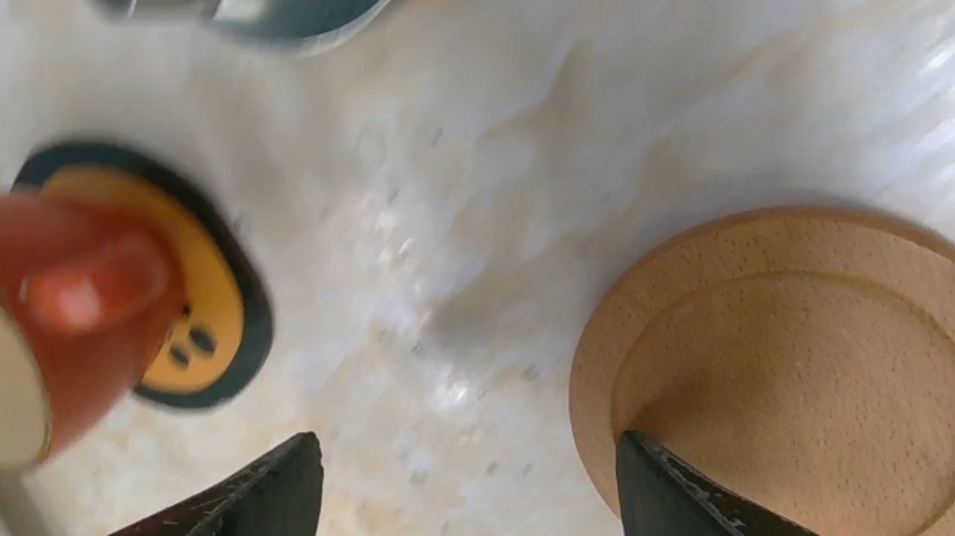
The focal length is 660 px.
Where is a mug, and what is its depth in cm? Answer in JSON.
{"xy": [12, 293], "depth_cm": 12.6}
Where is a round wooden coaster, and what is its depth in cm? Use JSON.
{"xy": [809, 347], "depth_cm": 12.6}
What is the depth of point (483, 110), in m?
0.135
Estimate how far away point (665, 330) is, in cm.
13.6
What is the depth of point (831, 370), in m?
0.125
